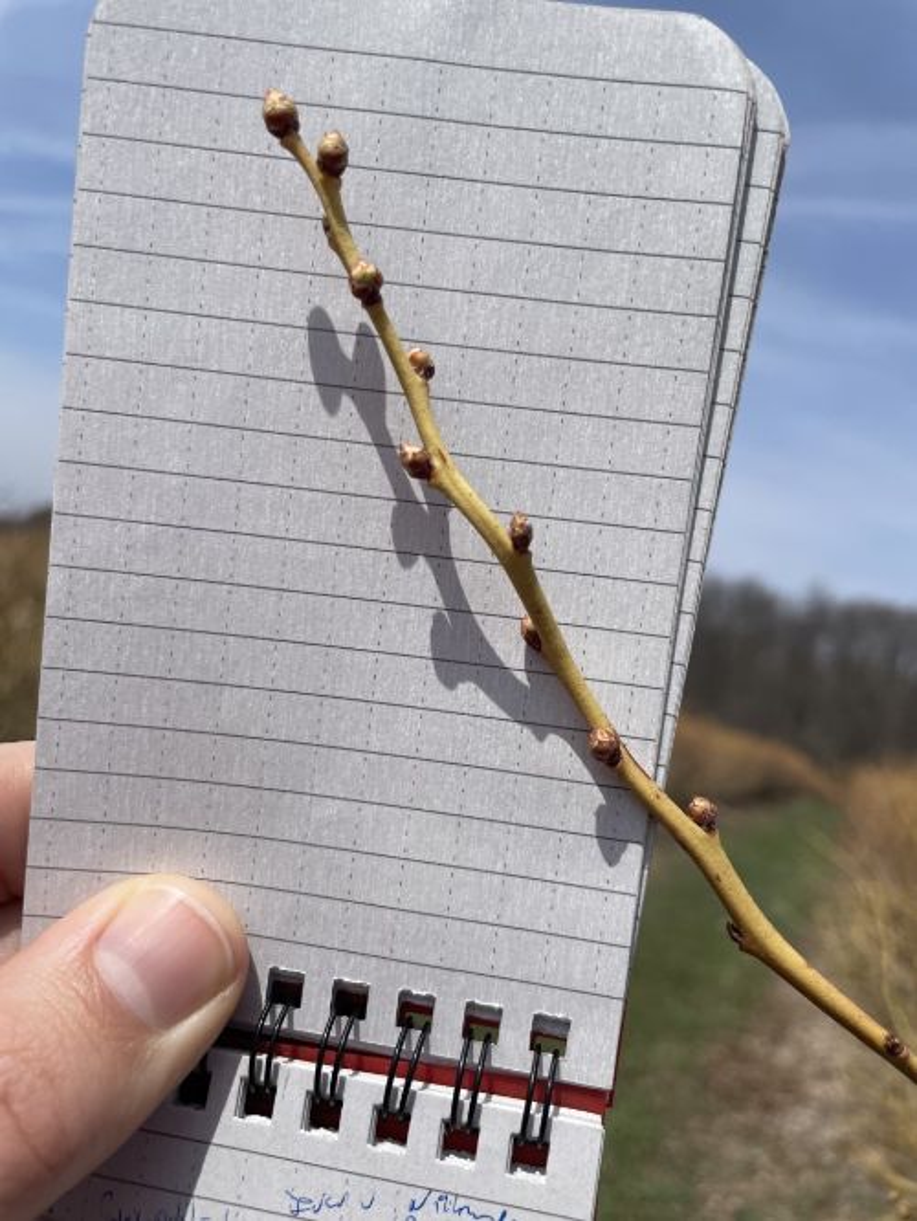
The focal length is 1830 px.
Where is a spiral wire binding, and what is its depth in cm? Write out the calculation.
Pixel: (393, 1097)
Opposite edges: (202, 1064), (551, 1108)
Size in pixels = √((551 − 202)² + (1108 − 1064)²) = 352 px
Actual size ≈ 4.3 cm
Depth = focal length × actual size / size in pixels = 1830 × 4.3 / 352 = 22.4 cm
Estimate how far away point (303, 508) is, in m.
0.224
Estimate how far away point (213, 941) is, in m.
0.221
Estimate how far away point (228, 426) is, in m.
0.223
